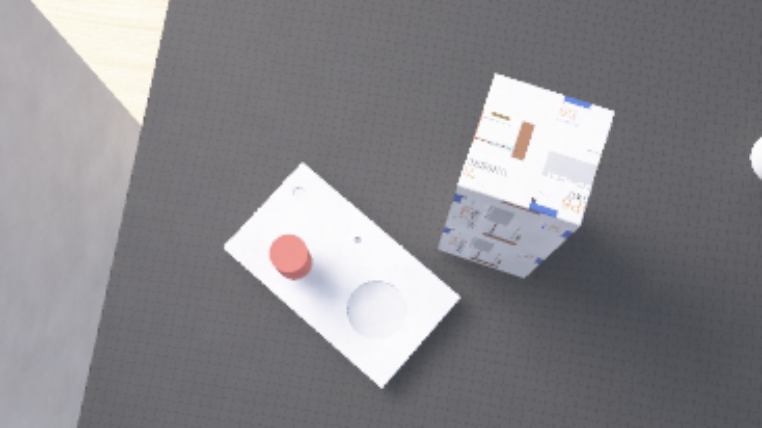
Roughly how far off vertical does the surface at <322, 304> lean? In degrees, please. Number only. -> 90
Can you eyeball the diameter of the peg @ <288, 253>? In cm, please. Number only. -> 3
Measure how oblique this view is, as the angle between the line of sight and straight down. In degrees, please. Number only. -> 15
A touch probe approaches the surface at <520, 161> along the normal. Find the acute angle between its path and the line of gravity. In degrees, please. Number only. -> 0
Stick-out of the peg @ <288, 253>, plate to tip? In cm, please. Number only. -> 4
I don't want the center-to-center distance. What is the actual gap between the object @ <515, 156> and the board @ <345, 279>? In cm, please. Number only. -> 2
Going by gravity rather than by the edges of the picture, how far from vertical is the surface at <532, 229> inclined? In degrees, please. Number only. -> 0
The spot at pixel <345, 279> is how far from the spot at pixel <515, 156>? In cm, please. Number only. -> 21
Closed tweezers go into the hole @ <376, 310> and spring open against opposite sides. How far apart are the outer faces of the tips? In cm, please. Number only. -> 5
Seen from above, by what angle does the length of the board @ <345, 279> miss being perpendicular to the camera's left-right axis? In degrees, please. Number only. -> 47
